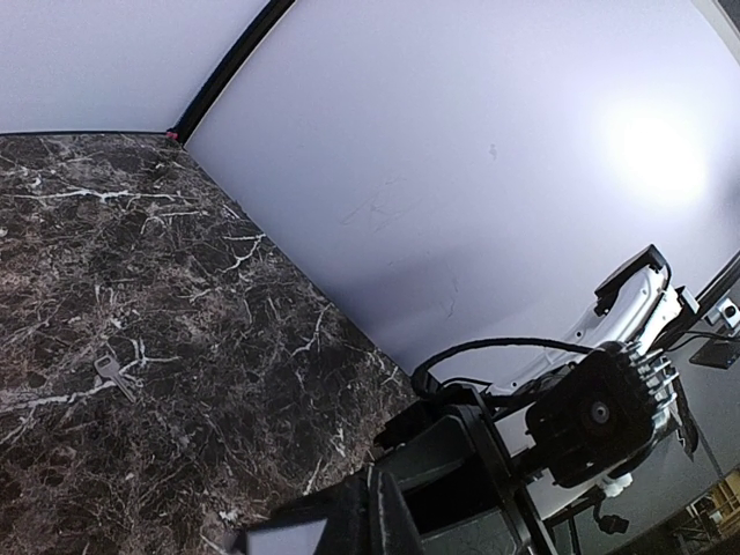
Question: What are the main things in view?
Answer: Key, marble-patterned surface, pale panels, robot arm parts, black cable, gripper

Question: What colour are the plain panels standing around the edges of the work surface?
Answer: White, slightly lilac

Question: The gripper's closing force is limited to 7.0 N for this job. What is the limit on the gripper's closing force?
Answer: The closing force is limited to 7.0 N.

Question: How far back from the lens is point (244,290), in m? No need to be exact.
Answer: 0.55

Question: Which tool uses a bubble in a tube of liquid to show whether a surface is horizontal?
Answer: A spirit level

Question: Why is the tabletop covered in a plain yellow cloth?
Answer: It isn't; the surface is dark with pale marble-like veins.

